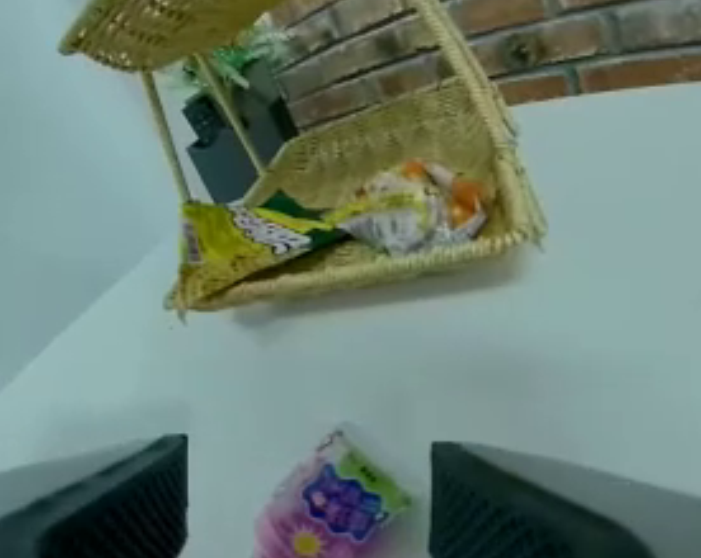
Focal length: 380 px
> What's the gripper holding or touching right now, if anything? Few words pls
Nothing, the jaws are open
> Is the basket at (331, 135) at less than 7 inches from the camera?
No.
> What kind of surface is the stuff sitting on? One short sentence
It's on a plain white tabletop.
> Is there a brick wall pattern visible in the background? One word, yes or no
Yes
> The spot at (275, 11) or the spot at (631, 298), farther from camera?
spot at (275, 11)
